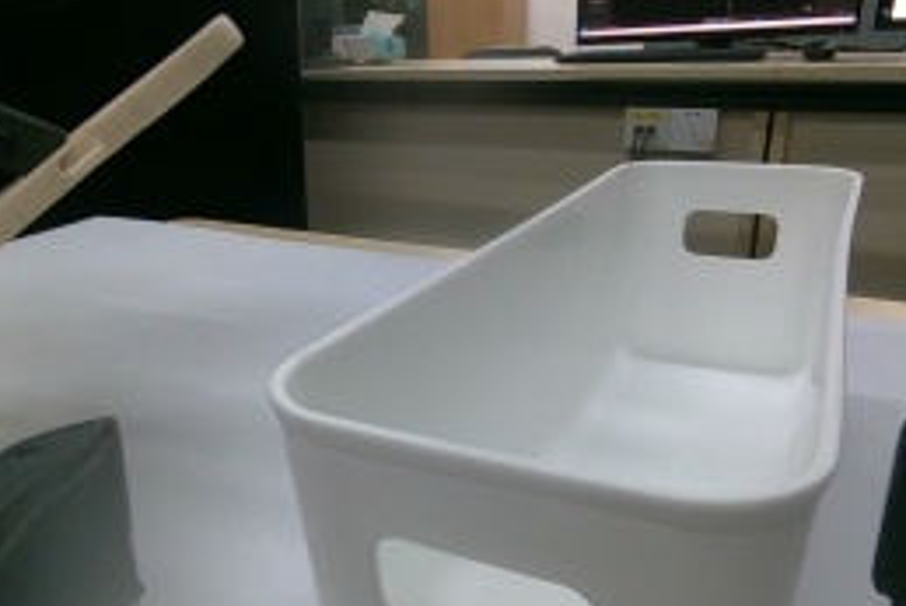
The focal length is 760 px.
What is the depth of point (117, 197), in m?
1.684
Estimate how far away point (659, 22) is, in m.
1.705
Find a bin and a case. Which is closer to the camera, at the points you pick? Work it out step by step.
Bin: at (599, 446), depth: about 30.9 cm
Case: at (54, 166), depth: about 26.7 cm
Depths: 26.7 < 30.9
Closer to the camera: case
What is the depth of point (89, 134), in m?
0.267
